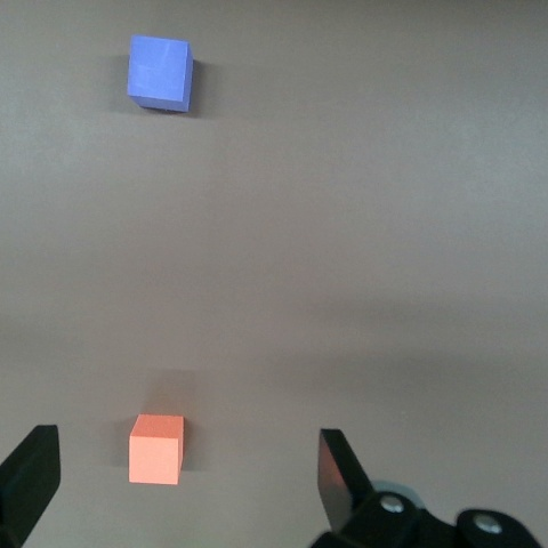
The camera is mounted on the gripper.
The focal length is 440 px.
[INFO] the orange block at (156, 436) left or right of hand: left
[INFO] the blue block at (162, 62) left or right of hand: left
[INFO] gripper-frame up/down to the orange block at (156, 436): 7.0 inches down
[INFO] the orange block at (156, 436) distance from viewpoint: 21.0 inches
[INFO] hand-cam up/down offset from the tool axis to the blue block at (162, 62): 9.6 inches up
